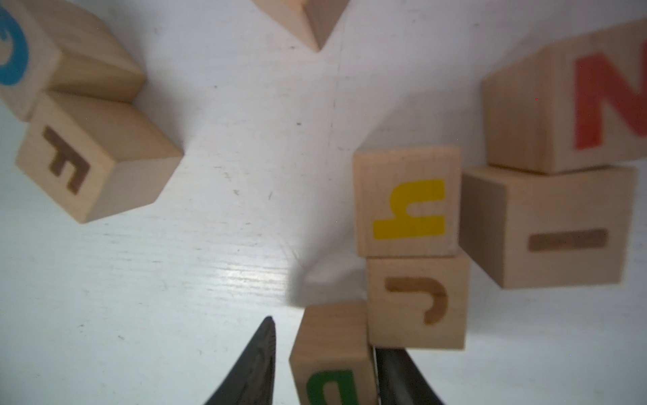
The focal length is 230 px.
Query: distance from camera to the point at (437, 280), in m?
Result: 0.067
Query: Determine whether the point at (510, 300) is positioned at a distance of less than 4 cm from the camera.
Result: no
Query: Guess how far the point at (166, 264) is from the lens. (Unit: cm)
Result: 11.6
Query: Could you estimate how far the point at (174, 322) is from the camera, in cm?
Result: 12.3
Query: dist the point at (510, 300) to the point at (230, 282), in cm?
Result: 12.7
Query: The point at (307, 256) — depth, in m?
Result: 0.104
